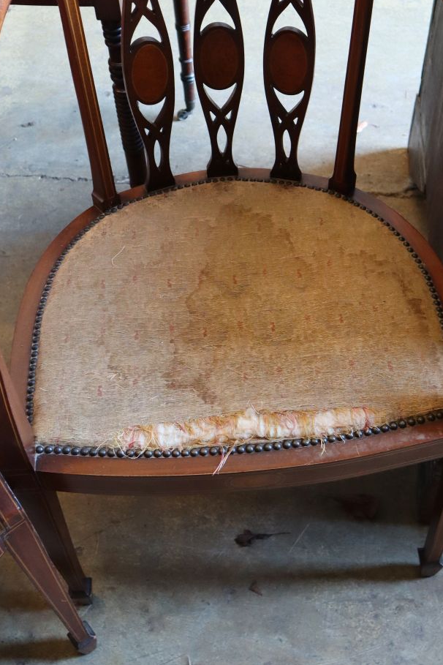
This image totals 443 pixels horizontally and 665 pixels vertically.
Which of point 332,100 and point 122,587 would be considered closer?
point 122,587

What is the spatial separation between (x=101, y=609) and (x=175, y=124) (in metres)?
1.27

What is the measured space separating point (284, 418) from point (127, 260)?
1.13 feet

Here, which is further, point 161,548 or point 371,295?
point 161,548

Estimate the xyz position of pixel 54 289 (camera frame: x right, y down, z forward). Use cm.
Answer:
(-23, -6, 117)

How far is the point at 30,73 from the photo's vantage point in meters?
2.35

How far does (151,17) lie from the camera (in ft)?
3.93

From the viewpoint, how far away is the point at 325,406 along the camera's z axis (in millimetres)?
1024

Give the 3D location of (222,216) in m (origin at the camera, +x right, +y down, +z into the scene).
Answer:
(0.00, -0.17, 1.25)

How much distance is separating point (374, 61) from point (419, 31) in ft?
0.70

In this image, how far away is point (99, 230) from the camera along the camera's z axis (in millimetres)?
1242

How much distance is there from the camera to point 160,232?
1233mm

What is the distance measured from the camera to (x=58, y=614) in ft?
3.95

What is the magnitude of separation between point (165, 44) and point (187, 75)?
0.93 metres

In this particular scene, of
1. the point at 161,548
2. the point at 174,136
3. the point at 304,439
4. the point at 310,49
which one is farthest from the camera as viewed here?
the point at 174,136

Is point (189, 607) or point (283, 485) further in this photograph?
point (189, 607)

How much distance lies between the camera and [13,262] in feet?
6.13

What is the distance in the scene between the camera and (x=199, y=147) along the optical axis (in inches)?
82.6

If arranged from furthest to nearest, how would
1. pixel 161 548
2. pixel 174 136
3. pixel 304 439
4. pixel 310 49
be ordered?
pixel 174 136
pixel 161 548
pixel 310 49
pixel 304 439

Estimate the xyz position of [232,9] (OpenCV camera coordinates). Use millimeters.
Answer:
(16, -471, 1203)

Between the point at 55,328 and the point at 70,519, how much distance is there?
49 cm

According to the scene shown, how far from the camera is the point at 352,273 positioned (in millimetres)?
1155

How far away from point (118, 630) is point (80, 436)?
47 centimetres
